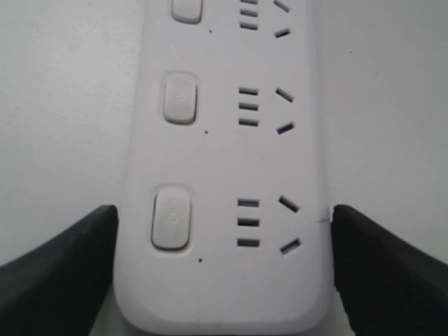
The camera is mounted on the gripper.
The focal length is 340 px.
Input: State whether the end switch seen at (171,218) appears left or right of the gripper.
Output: left
